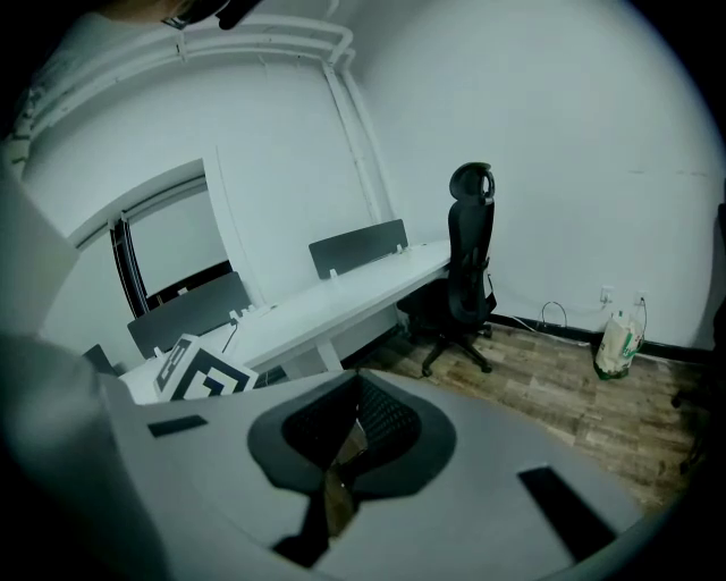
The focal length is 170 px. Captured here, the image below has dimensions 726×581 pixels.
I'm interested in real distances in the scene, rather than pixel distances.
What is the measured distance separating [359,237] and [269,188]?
0.680 metres

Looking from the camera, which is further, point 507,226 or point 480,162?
point 507,226

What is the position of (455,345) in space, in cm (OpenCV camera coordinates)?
(75.0, 46.4, 121.3)

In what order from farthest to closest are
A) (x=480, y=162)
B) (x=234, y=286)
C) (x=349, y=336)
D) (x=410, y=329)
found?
(x=410, y=329), (x=349, y=336), (x=234, y=286), (x=480, y=162)

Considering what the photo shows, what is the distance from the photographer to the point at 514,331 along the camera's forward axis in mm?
1064

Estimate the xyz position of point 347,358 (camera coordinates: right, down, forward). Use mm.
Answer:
(-105, 592, 1358)

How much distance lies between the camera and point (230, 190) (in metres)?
0.818

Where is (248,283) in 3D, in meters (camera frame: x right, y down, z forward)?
(-0.676, -0.022, 0.936)

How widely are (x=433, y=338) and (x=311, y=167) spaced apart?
1.664m

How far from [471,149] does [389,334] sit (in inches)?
63.40

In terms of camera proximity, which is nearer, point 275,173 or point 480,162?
point 480,162

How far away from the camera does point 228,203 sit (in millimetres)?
824

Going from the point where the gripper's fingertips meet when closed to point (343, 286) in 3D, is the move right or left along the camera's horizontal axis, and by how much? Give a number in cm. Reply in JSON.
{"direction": "left", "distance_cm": 7.8}

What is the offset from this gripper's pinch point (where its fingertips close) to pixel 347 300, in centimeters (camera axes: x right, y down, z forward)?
(-4.0, -0.4, 52.1)

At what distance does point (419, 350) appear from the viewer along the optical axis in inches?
51.64

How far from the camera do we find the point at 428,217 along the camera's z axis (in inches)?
51.33

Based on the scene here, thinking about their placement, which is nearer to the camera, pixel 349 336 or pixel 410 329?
pixel 349 336

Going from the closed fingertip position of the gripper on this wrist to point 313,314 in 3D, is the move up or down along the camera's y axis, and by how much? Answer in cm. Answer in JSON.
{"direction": "down", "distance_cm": 4.6}

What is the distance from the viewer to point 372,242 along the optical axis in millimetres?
1219

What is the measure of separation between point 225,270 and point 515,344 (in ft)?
6.938

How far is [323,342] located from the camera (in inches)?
20.89

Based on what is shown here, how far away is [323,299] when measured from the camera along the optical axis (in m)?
0.730

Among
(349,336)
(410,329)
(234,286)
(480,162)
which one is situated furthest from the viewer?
(410,329)

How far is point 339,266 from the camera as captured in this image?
1.117m

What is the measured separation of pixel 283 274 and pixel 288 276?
0.039 meters

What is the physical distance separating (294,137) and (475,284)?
153.4cm

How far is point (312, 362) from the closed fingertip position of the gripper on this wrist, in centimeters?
124.5
